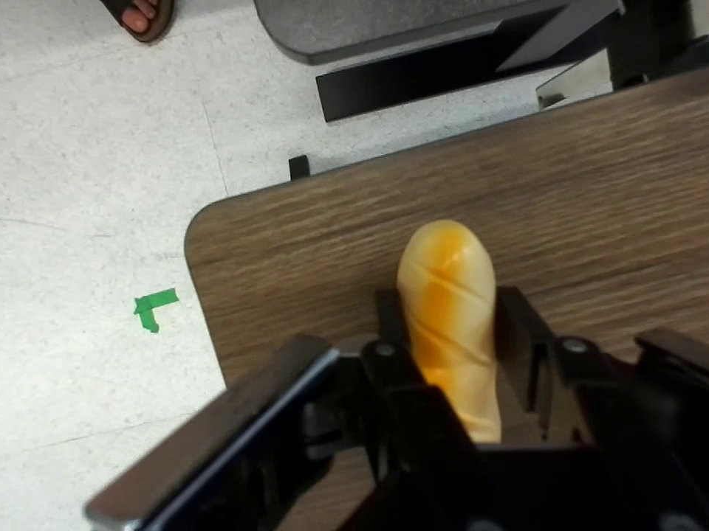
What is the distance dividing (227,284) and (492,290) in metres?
0.095

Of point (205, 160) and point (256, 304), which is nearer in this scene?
point (256, 304)

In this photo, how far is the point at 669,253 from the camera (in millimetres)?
188

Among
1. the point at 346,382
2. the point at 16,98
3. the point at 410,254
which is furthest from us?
the point at 16,98

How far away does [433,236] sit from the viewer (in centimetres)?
15.8

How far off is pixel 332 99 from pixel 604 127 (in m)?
0.685

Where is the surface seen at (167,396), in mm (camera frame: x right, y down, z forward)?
(-317, 222, 924)

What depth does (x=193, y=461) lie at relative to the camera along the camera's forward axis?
89 millimetres

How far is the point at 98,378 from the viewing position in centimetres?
92.4

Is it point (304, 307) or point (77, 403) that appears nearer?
point (304, 307)

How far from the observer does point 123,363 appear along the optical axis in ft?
3.015

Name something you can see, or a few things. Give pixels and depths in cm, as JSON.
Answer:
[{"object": "bread plush toy", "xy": [449, 276], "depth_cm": 15.3}, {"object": "table", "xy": [667, 221], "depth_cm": 18.7}]

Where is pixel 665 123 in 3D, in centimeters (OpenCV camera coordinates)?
(10.6, -4.9, 18.3)

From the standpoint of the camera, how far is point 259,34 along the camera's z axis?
83.5 cm

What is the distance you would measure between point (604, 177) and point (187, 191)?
0.779 metres

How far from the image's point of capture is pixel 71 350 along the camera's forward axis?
919 mm

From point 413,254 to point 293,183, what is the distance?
0.188ft

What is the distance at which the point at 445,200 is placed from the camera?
190 millimetres
